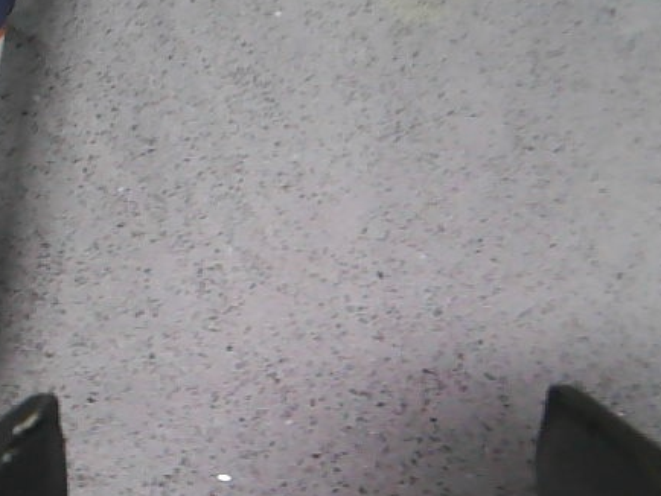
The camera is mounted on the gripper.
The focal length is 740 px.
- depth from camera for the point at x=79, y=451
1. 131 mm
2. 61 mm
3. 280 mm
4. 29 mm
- 3
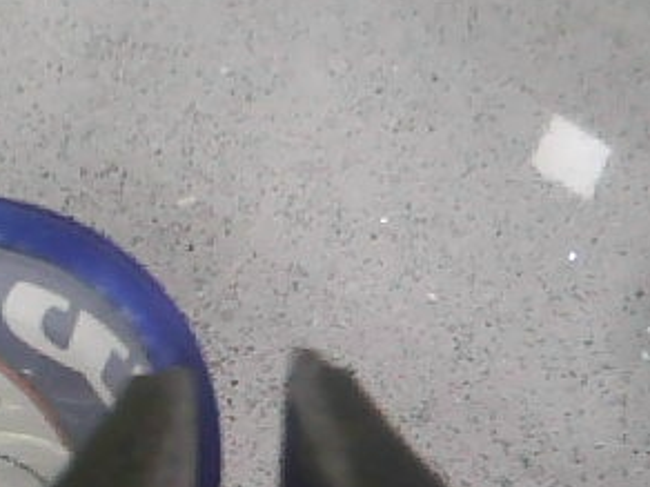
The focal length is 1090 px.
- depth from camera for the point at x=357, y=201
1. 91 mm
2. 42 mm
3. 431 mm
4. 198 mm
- 3
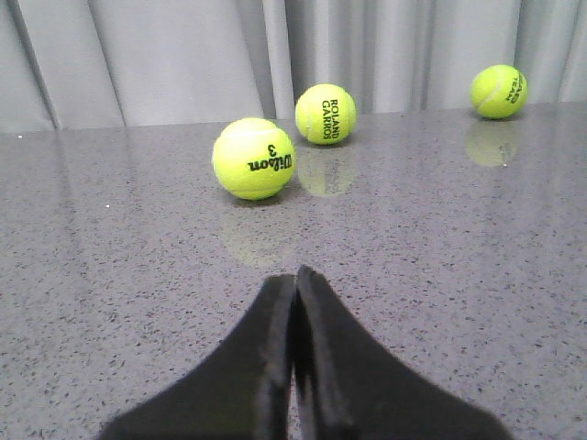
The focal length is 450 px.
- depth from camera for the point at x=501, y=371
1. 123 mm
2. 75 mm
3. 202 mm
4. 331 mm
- 3
